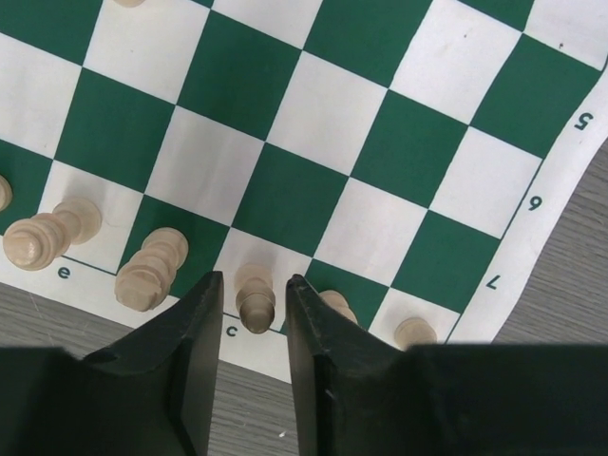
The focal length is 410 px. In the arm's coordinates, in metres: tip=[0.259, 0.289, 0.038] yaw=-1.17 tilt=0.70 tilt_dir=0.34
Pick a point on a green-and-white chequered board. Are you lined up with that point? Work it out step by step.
Green-and-white chequered board: at (358, 140)
Spot straight below the gripper: (251, 282)
Offset right in the image ≈ 0.044 m
Offset up in the image ≈ 0.052 m
Image right, in the arm's axes = (cos(yaw), sin(yaw)) = (cos(-1.17), sin(-1.17)) = (0.390, -0.921)
Image up, in the arm's axes = (-sin(yaw), cos(yaw)) = (0.921, 0.390)
Move = offset right × image right + offset up × image up = 0.044 × (0.390, -0.921) + 0.052 × (0.921, 0.390) = (0.065, -0.020) m
New position = tip + move = (0.259, 0.289) + (0.065, -0.020) = (0.324, 0.269) m
Length of the move = √(0.065² + (-0.020)²) = 0.068 m
Lined up (within 0.02 m)? 0.068 ≥ 0.02, so no
